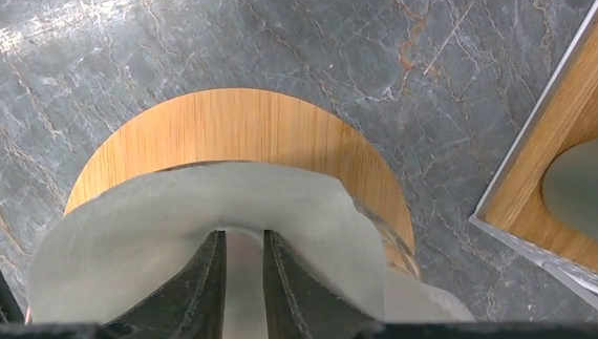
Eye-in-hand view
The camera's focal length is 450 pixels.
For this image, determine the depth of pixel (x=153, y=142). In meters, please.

0.137 meters

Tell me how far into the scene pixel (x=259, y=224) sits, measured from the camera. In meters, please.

0.138 meters

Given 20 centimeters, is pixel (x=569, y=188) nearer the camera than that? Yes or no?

No

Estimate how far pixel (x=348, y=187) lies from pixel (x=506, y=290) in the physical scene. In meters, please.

0.234 meters

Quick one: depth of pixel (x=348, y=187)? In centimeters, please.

14.6 centimeters

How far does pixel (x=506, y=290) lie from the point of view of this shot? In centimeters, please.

32.7 centimeters

